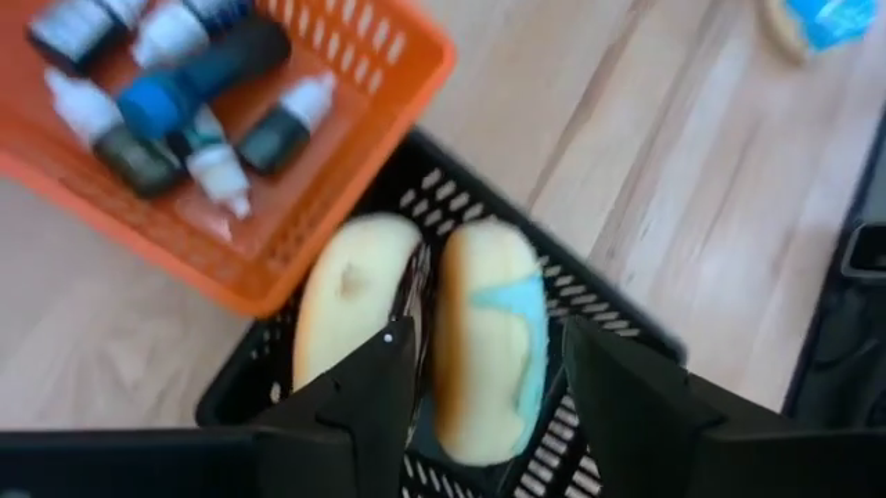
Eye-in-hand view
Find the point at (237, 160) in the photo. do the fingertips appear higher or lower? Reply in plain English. The fingertips are lower in the photo.
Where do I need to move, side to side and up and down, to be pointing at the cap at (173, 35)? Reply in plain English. You'd go 0.106 metres left and 0.074 metres up.
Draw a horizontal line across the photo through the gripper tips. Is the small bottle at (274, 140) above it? Yes.
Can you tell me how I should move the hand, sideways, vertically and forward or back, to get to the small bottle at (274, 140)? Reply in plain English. 0.076 metres left, 0.038 metres up and 0.078 metres forward.
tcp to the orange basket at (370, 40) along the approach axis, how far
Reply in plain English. About 0.090 metres.
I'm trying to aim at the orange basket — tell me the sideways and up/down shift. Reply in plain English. 0.039 metres left and 0.073 metres up should do it.
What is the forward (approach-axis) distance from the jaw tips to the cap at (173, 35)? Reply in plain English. 0.076 metres more.
